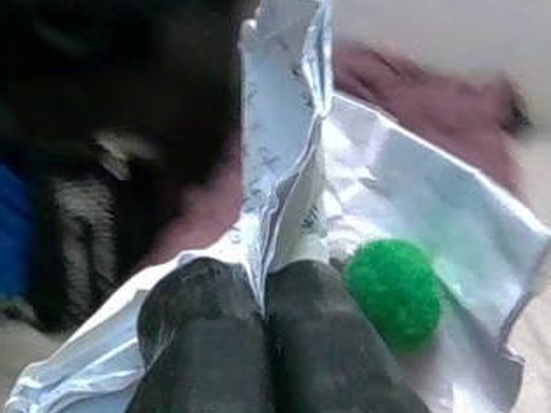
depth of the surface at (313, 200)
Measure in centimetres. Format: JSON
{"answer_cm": 11.4}
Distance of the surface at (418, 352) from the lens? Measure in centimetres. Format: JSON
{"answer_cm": 12.3}
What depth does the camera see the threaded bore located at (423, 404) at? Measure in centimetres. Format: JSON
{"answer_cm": null}
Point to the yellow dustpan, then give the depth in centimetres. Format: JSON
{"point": null, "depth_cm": null}
